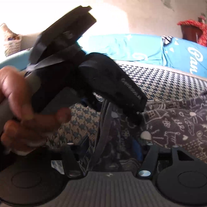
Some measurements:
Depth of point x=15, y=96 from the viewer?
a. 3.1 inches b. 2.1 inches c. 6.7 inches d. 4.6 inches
a. 3.1 inches
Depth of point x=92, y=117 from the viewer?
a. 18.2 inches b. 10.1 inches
b. 10.1 inches
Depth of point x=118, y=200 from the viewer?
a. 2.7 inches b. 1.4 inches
b. 1.4 inches
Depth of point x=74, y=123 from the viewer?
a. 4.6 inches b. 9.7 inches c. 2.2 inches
b. 9.7 inches
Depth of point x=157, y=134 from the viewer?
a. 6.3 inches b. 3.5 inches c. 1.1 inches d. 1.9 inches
a. 6.3 inches
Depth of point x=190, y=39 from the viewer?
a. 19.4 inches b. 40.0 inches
b. 40.0 inches
